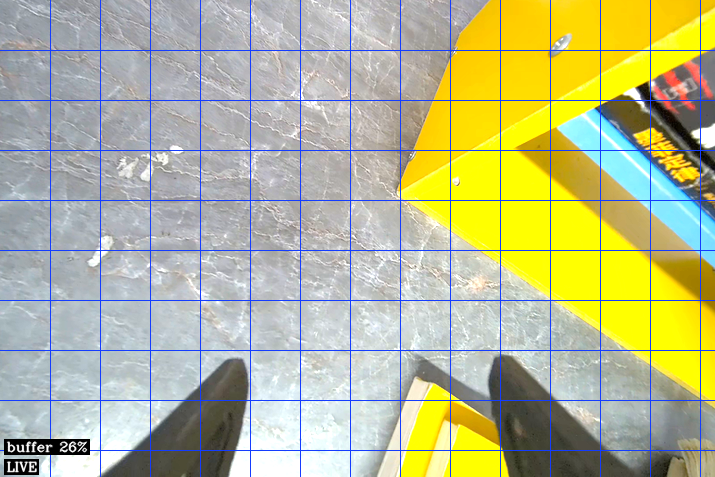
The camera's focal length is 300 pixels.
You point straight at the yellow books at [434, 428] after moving 51 mm to the right and 133 mm down.
